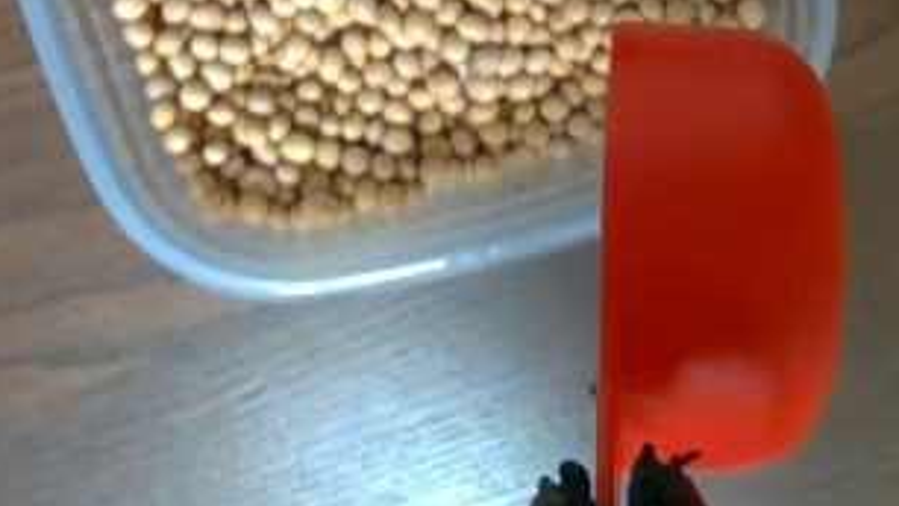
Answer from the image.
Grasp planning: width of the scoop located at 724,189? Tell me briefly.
For the scoop located at 724,189, the width is 2.8cm.
